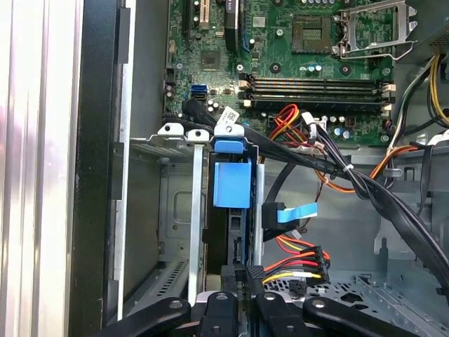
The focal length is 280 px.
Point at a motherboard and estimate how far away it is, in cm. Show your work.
Pixel: (250, 56)
Endpoints: (165, 73), (392, 73)
Size in pixels = 392 − 165 = 227 px
Actual size ≈ 24.5 cm
Distance = focal length × actual size / size in pixels = 280 × 24.5 / 227 = 30.2 cm
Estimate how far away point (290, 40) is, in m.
0.304
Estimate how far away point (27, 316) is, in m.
0.330
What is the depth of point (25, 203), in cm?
33.4
